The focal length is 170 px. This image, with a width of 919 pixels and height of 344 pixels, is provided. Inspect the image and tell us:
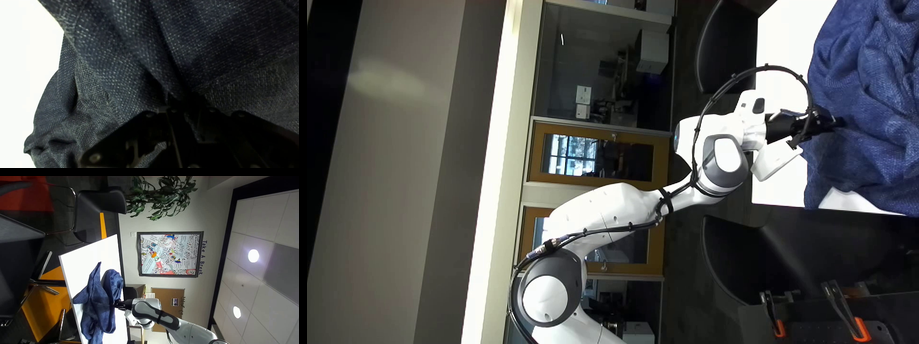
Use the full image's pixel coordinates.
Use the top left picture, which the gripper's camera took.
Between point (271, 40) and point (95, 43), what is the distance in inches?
6.33

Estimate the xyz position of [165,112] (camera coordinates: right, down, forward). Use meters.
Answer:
(0.011, 0.021, 0.126)

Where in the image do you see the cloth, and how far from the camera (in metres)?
(126, 65), 0.148 metres

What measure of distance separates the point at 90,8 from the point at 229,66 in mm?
135

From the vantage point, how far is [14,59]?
341mm

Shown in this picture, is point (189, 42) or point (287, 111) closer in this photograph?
point (189, 42)

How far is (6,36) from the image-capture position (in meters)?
0.324

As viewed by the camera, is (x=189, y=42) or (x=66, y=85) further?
(x=66, y=85)

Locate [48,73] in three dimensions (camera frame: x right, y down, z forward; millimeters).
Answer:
(-200, -22, 335)

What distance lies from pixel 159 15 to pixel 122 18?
0.116ft

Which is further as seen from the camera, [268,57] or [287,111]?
[287,111]

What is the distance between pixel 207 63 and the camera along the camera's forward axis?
16.6 cm

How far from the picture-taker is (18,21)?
305mm

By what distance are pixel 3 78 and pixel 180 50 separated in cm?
40.4

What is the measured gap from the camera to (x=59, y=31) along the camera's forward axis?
0.965ft

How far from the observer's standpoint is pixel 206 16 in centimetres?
15.9

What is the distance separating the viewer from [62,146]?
0.384 meters

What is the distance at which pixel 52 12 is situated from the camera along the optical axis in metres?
0.133
